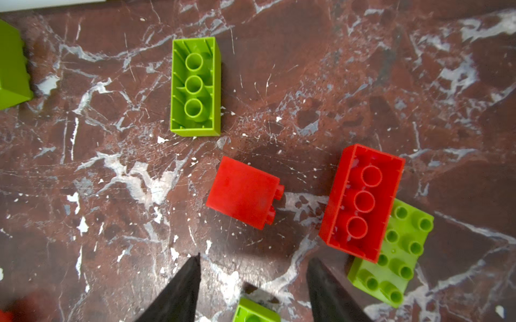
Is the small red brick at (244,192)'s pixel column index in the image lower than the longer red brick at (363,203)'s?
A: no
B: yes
B
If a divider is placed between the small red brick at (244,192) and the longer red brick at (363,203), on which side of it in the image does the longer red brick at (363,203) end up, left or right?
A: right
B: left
A
